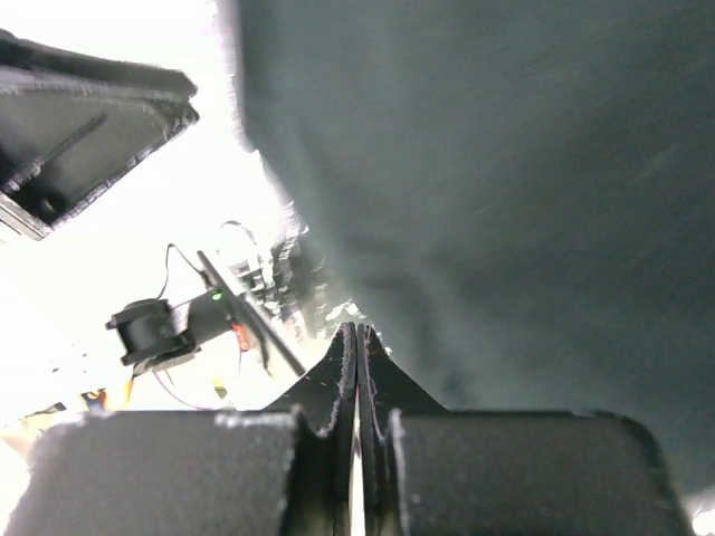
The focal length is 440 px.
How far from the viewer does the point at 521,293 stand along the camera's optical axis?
0.166 m

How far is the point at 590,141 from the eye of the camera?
0.121 metres

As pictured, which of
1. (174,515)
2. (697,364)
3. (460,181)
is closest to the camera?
(174,515)

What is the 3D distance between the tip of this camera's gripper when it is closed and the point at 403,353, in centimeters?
6.7

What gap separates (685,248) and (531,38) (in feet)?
0.233

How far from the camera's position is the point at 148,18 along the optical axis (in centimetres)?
40.4

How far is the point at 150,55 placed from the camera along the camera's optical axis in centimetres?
44.6

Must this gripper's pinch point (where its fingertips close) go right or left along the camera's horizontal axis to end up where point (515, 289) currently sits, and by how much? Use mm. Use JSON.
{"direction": "right", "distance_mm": 61}

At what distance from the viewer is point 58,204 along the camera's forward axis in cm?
19.7

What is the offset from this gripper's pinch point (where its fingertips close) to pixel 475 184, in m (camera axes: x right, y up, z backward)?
(0.044, 0.052, -0.013)

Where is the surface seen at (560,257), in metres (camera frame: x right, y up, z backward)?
(0.066, 0.005, -0.145)

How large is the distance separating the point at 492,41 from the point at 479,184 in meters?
0.047

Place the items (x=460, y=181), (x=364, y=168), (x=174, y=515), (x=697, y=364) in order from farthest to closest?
(x=364, y=168)
(x=460, y=181)
(x=697, y=364)
(x=174, y=515)

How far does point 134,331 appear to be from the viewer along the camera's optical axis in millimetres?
515

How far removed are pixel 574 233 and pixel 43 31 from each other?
26.19 inches

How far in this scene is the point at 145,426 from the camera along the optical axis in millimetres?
34

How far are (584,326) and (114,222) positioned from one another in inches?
31.69

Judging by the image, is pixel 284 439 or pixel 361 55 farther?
pixel 361 55

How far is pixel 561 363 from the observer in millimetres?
163

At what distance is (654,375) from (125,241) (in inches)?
32.13

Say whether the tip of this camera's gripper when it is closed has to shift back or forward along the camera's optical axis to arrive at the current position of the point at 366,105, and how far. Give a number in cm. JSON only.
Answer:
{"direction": "forward", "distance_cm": 4.5}

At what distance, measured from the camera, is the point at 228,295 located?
0.572 meters

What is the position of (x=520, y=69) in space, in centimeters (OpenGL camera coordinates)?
(4.7, 6.1, -13.0)

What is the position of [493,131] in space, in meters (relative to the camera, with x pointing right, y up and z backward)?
(0.044, 0.048, -0.147)

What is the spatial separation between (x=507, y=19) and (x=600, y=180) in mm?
54

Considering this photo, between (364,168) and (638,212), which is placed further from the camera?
(364,168)

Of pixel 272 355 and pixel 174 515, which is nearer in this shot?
pixel 174 515
